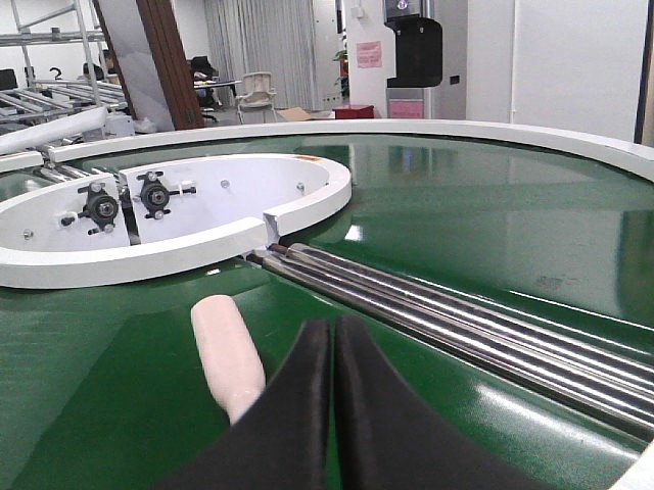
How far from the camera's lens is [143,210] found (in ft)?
3.697

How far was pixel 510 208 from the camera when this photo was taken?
785 mm

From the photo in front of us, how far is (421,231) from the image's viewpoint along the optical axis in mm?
722

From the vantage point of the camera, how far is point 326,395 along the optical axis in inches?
3.55

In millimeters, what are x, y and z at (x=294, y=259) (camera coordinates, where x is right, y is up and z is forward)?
(-43, -41, 669)

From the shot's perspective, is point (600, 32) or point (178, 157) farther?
point (600, 32)

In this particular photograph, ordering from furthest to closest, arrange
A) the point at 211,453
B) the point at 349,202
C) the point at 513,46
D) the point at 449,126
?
the point at 513,46, the point at 449,126, the point at 349,202, the point at 211,453

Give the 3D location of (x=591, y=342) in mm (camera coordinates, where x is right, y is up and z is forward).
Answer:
(222, -96, 433)

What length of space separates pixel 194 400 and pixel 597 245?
0.494m

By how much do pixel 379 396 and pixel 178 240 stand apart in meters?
0.594

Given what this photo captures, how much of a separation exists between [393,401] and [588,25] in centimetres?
357.6

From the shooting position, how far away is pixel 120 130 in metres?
2.040

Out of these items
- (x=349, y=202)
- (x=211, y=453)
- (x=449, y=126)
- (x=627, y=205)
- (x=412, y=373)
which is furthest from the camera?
(x=449, y=126)

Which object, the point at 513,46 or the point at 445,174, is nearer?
the point at 445,174

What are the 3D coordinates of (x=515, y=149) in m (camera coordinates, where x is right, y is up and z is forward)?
(0.434, 0.184, 1.185)

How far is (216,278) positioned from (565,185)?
0.614 meters

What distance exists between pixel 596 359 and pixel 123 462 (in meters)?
0.362

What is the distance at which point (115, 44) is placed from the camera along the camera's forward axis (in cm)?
226.0

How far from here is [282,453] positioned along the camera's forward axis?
0.234 feet

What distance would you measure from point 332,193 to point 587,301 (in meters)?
0.409

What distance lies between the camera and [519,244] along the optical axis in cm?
64.6

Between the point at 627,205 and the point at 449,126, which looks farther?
the point at 449,126

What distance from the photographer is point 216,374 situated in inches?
13.35
